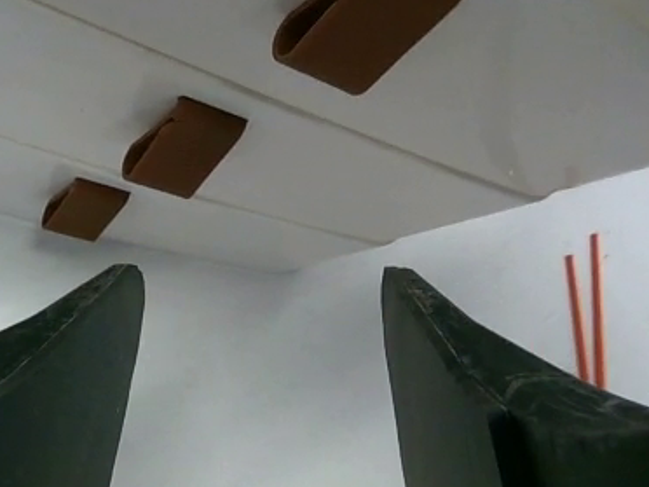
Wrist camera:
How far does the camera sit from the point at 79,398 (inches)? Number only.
4.2
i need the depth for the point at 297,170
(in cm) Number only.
21.7
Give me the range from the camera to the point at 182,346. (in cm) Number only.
30.9
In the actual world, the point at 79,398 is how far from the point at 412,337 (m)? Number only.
0.054
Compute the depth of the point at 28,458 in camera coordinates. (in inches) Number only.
3.4
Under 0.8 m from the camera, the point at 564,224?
yes
